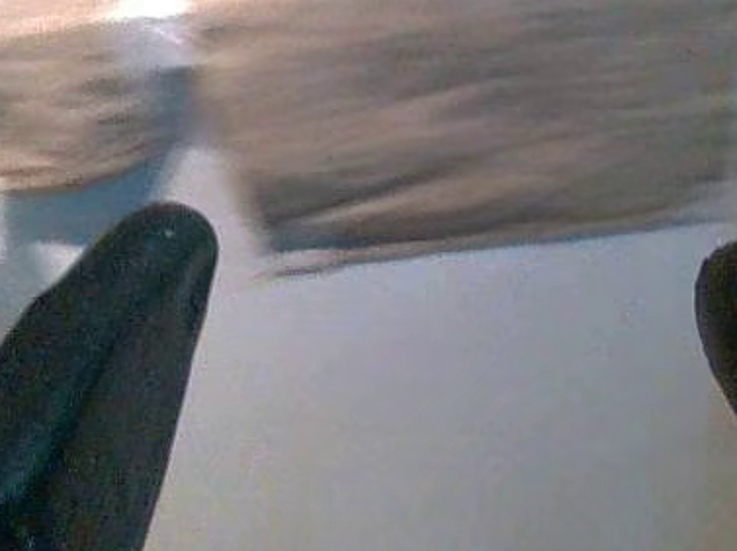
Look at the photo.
From the viewpoint of this shot, is pixel (216, 45) under 30 centimeters away? (Y/N)
N

How far are pixel (366, 194) and pixel (689, 110) from each other? No need to be exact. Answer in a sentence.
Measured in 3D, the distance from pixel (366, 194) to pixel (689, 110) is 21 centimeters.

What's the depth to pixel (689, 110)? No need to be exact. Answer in a sentence.
Pixel (689, 110) lies at roughly 47 centimeters from the camera.

Depth of pixel (366, 194) from the viewer? No need to be exact. Answer in a sentence.
From the viewpoint of this photo, pixel (366, 194) is 50 centimeters away.

Need depth of pixel (4, 45) from the camera. No need to be exact. Answer in a sentence.
The distance from the camera to pixel (4, 45) is 44 centimeters.

